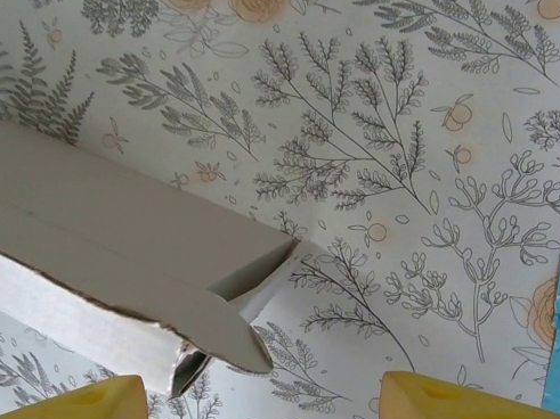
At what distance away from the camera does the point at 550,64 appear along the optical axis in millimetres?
212

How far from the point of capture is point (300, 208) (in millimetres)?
236

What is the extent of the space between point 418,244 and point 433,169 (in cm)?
3.8

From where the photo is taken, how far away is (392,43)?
22.6 centimetres

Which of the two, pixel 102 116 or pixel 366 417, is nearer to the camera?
pixel 366 417

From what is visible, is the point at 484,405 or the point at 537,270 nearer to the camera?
the point at 484,405

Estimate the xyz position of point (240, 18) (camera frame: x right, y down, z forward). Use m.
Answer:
(-0.022, -0.102, 0.241)

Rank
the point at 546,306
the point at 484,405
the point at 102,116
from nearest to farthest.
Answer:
the point at 484,405 < the point at 546,306 < the point at 102,116

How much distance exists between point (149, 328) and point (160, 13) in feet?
0.668

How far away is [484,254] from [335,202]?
0.076 m

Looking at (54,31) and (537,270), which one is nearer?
(537,270)

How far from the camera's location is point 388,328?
0.746ft

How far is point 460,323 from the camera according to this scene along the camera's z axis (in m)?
0.221

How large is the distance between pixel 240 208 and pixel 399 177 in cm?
8.4

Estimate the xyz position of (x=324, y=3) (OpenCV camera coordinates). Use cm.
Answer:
(2.3, -10.5, 23.2)

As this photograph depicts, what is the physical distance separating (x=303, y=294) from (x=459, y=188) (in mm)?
94

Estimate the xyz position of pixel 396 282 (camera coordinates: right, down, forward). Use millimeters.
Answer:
(58, 37, 227)

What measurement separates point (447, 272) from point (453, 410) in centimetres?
15.9

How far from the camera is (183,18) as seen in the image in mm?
247

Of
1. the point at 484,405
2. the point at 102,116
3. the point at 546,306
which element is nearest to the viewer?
the point at 484,405

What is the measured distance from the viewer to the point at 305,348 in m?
0.236

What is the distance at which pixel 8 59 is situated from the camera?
0.887 feet

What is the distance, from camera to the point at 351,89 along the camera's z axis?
23.0 centimetres
